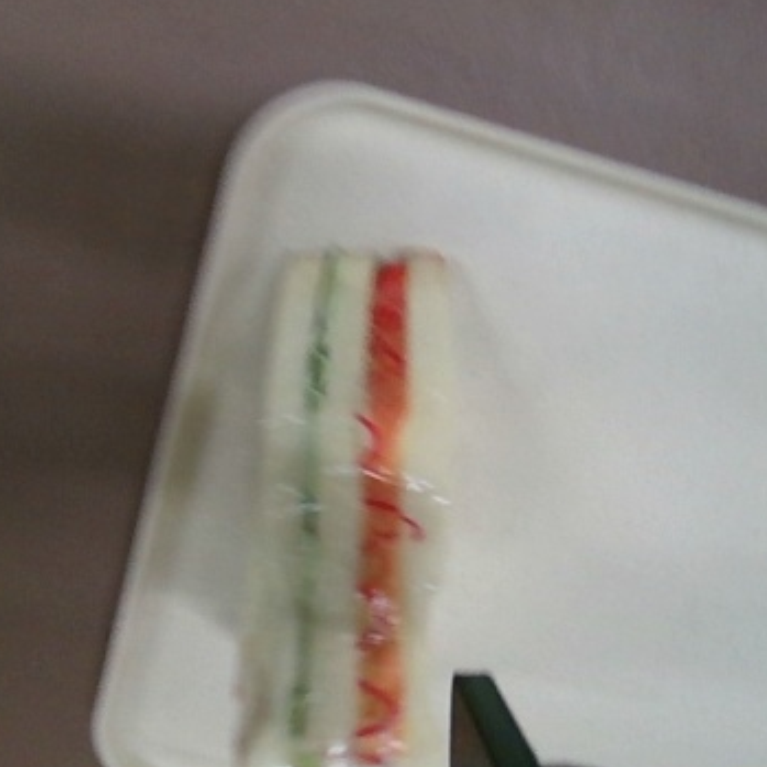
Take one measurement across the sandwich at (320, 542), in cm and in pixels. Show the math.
Real size ≈ 5.2 cm
Opposite edges: (249, 538), (440, 550)
Size in pixels = √((440 - 249)² + (550 - 538)²) = 191 px
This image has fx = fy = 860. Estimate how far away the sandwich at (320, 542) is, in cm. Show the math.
Depth = focal length × real size / size in pixels = 860 × 5.2 / 191 = 23.4 cm
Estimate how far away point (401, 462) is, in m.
0.23
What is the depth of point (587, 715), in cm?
30.6
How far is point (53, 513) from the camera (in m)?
0.30
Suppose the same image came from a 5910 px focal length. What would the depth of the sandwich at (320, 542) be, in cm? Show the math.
Depth = focal length × real size / size in pixels = 5910 × 5.2 / 191 = 160.9 cm
